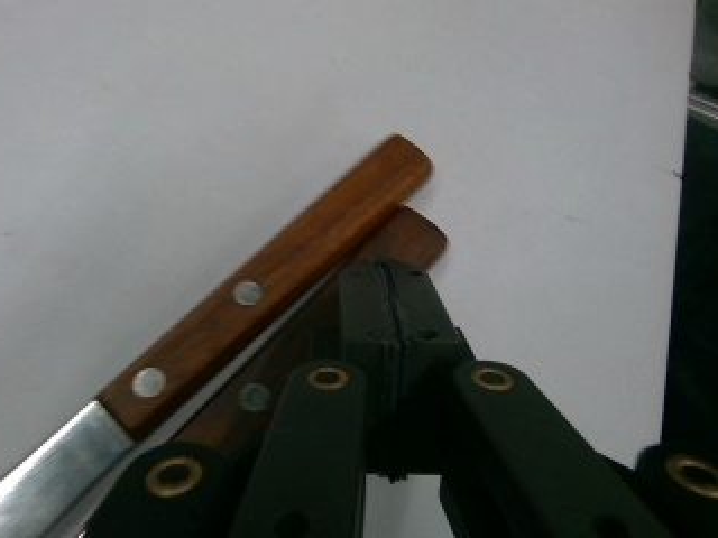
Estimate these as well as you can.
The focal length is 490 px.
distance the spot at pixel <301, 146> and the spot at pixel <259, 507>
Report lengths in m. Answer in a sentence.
The distance of the spot at pixel <301, 146> from the spot at pixel <259, 507> is about 0.112 m.

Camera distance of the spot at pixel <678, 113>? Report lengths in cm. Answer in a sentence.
From where the picture was taken, the spot at pixel <678, 113> is about 17.6 cm away.

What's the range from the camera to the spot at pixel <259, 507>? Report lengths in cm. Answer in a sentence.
Relative to the camera, the spot at pixel <259, 507> sits at a depth of 4.7 cm.

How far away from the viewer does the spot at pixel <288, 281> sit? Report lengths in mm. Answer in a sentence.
The spot at pixel <288, 281> has a depth from the camera of 112 mm.

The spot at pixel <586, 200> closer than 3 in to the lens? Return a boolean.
false

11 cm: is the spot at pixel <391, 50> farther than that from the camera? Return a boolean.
true

